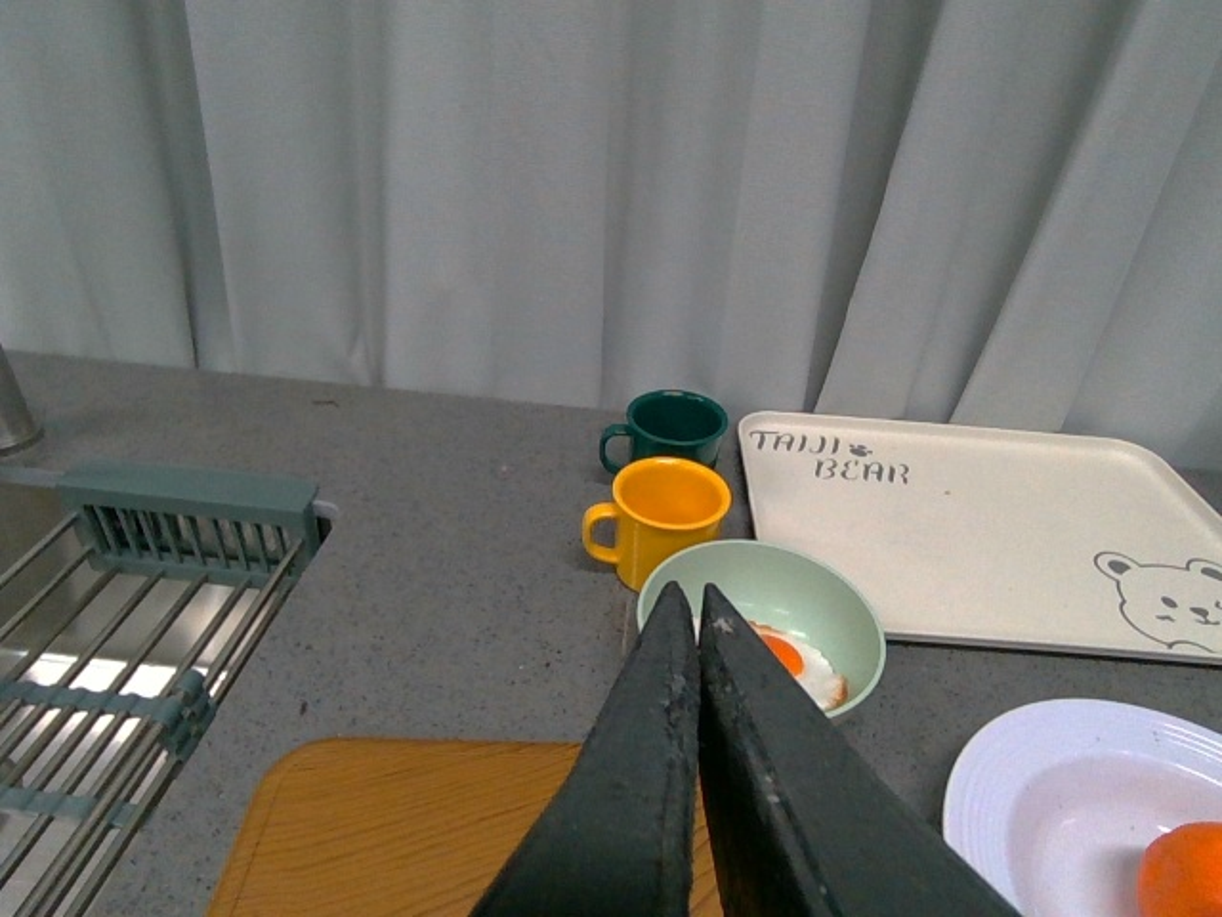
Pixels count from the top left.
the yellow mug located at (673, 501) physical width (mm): 91
